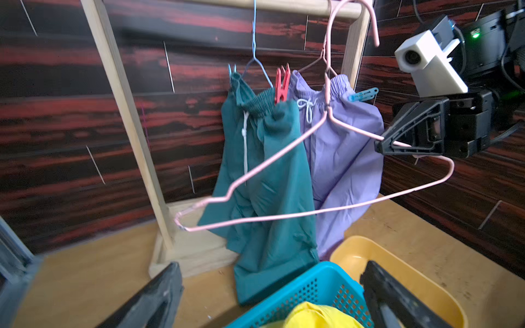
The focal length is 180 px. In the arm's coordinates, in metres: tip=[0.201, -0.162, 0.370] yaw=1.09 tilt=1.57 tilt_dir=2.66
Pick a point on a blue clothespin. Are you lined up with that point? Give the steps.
Blue clothespin: pixel (364, 94)
Where the gripper would land if it went straight down: below the picture
Offset right in the picture ≈ 0.187 m
Offset up in the picture ≈ 0.321 m
Picture right, in the arm's axes = (cos(yaw), sin(yaw)) = (cos(1.09), sin(1.09)) = (0.462, 0.887)
Picture up, in the arm's axes = (-sin(yaw), cos(yaw)) = (-0.887, 0.462)
Move = offset right × picture right + offset up × picture up = 0.187 × (0.462, 0.887) + 0.321 × (-0.887, 0.462) = (-0.198, 0.314) m
Target = tip + move = (0.201, -0.162) + (-0.198, 0.314) = (0.003, 0.152) m
Distance to move = √((-0.198)² + 0.314²) = 0.371 m
Lined up (within 0.02 m)? 0.371 ≥ 0.02, so no
